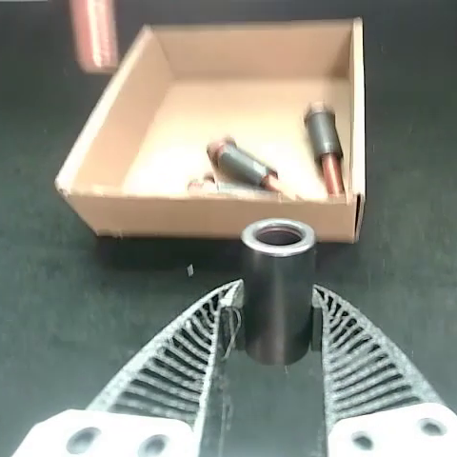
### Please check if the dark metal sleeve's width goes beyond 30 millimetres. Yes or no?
no

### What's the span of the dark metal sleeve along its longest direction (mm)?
approx. 41 millimetres

